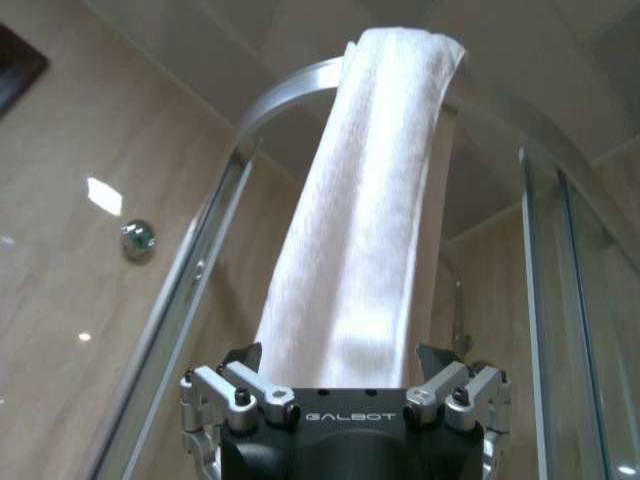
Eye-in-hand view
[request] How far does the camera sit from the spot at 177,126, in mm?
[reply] Depth: 1090 mm.
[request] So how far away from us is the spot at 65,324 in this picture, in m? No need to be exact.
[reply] Somewhere near 0.79 m.
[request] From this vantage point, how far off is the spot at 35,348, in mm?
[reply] Looks like 752 mm.
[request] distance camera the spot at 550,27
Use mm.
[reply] It's roughly 787 mm from the lens.
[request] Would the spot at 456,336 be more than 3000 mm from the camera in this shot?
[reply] No.
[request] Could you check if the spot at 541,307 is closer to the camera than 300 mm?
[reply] No.
